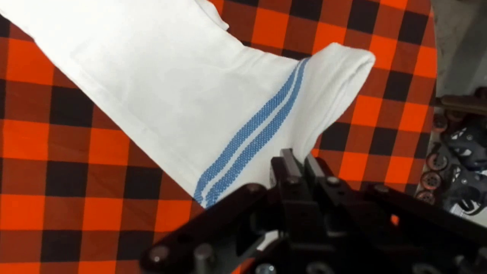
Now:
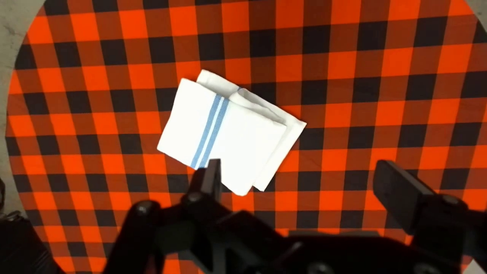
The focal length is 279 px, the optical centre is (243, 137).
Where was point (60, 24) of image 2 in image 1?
out of view
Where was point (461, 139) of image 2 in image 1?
[399, 93]
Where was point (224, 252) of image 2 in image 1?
on the gripper
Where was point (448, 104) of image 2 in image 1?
[390, 47]
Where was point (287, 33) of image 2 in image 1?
out of view
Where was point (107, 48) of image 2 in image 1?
out of view
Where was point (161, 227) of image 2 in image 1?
on the gripper
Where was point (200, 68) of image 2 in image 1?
out of view
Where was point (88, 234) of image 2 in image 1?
out of view
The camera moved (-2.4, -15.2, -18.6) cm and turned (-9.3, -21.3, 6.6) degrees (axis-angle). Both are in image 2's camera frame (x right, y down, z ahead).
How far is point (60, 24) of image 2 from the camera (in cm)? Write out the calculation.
Same point in image 1: out of view, so can't triangulate
Depth ≈ 45.2 cm
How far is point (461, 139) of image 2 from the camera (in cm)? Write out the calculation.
Same point in image 1: (399, 93)
Lens distortion: small
Without the rotation = (399, 93) rotated by (9.3, 21.3, -6.6) degrees = (585, -16)
Shift in y = -16 - 139 = -155 px
Pixels from centre = -16 - 137 = -153 px
Depth = (focal length · move down - pixels from centre · move ahead) / shift = (279 · (-15.2) - (-153) · (-18.6)) / (-155) = (-4240.8 - 2845.8) / (-155) = -7086.6 / (-155) = 45.7 cm
